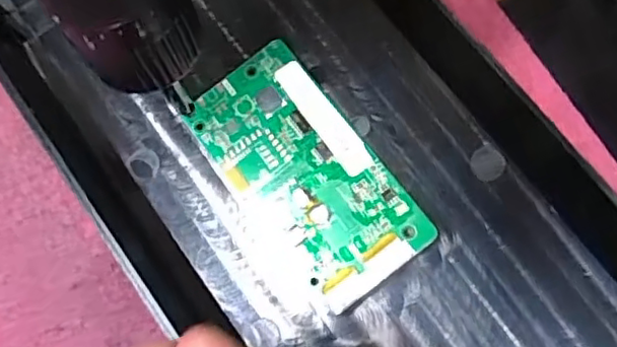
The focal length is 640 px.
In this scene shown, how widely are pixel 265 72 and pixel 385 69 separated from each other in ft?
0.150

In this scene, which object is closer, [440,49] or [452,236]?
[452,236]

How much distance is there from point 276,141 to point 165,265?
0.067 m

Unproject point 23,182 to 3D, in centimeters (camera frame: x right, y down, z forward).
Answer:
(-11.4, 0.3, 25.8)

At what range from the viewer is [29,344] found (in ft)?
0.804

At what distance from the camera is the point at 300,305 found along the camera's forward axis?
0.227 meters

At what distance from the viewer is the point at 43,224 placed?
254 millimetres

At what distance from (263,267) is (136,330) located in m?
0.054

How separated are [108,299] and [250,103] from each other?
92 mm

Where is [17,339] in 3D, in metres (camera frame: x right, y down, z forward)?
(-0.111, 0.063, 0.246)

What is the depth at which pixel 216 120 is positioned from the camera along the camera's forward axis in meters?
0.241

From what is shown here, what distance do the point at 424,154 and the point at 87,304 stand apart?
139 mm

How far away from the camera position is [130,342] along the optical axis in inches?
9.40

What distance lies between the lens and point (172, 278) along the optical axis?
253mm

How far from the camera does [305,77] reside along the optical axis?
239 mm

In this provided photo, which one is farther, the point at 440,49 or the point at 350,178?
the point at 440,49

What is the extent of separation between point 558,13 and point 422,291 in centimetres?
28.2

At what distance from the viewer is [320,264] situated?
22.7 cm

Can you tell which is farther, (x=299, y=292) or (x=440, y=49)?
(x=440, y=49)

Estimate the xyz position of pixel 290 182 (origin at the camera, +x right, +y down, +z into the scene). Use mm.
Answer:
(-6, 3, 233)

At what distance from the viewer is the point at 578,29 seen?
42.6cm
